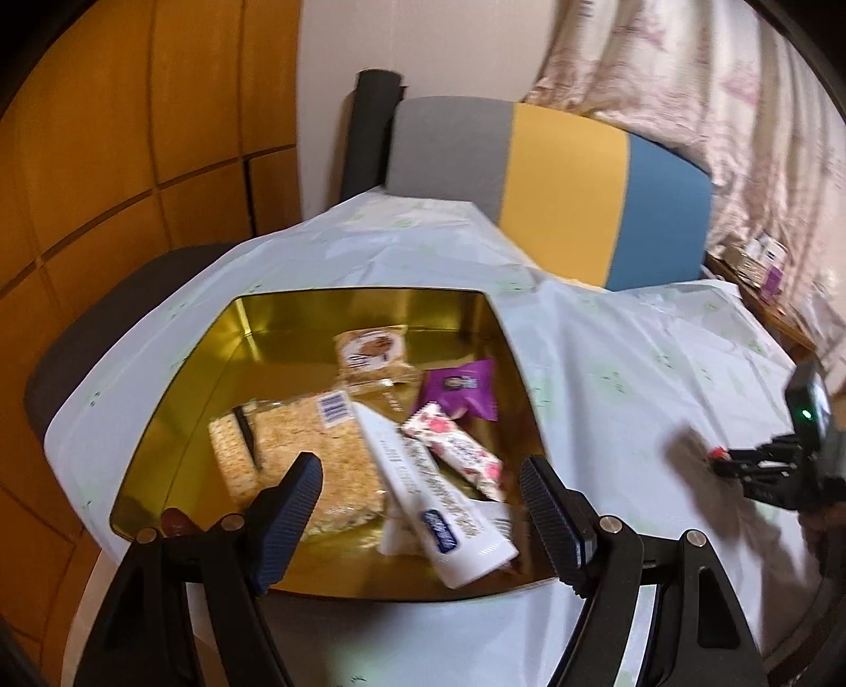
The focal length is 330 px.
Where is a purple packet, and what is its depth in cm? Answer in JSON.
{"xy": [466, 391], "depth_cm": 23.5}
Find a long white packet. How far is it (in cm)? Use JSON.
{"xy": [434, 502], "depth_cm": 18.3}
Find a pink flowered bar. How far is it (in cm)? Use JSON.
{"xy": [455, 455], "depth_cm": 21.0}
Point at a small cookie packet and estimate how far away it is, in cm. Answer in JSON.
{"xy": [370, 354], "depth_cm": 28.4}
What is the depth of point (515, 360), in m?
0.239
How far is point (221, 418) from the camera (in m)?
0.229
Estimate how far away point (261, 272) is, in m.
0.462
